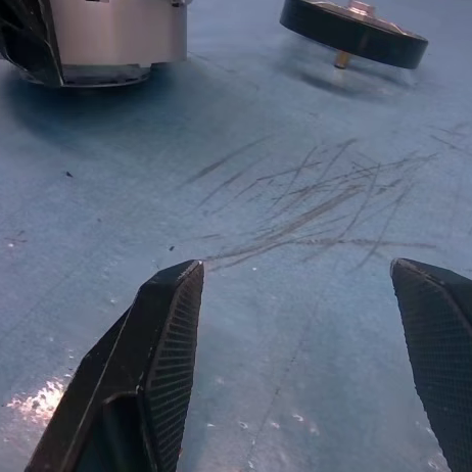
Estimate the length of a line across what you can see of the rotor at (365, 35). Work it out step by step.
Real size ≈ 7.8 cm
Edges: (286, 28), (427, 42)
Size in the image = sqrt((427 - 286)^2 + (42 - 28)^2) = 142 px
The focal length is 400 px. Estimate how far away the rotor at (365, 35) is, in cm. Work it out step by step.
Depth = focal length * real size / size in the image = 400 * 7.8 / 142 = 22.0 cm
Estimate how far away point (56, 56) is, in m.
0.15
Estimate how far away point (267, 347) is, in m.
0.12
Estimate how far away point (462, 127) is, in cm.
22.2
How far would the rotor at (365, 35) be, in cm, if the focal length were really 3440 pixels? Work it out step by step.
Depth = focal length * real size / size in the image = 3440 * 7.8 / 142 = 189.0 cm
